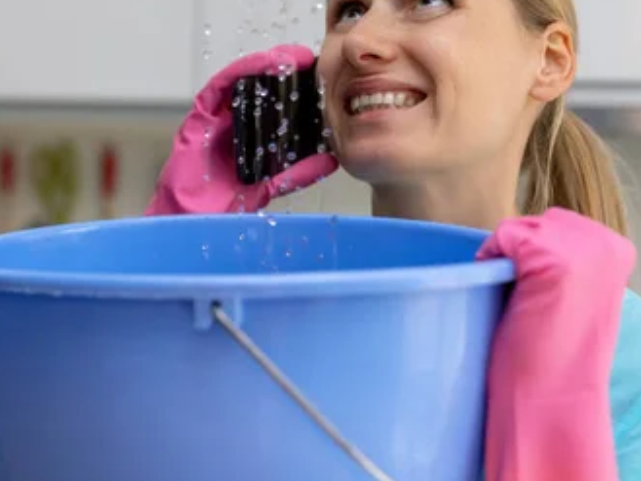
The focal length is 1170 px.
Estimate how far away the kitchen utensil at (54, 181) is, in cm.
208.2
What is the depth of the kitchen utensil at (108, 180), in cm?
205.3
